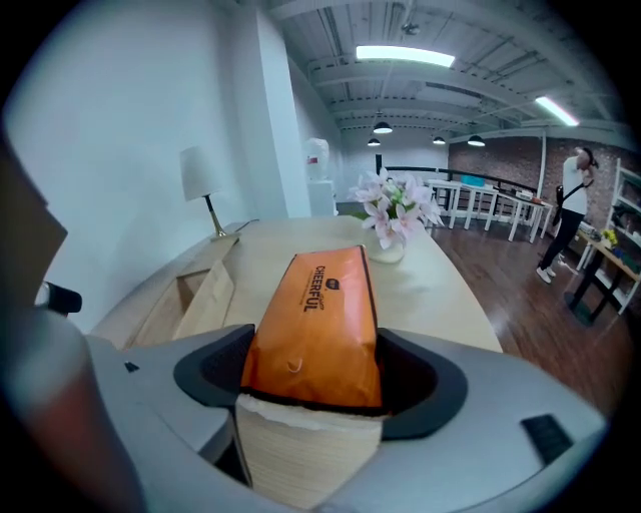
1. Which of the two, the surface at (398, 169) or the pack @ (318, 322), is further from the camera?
The surface at (398, 169).
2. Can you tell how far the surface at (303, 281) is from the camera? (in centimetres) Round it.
13 cm.
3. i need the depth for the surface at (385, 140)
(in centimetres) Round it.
394 cm.
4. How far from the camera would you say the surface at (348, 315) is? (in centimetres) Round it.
10 cm.
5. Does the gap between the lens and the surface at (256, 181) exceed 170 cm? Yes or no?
No.
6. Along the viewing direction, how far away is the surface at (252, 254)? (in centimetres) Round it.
45 cm.
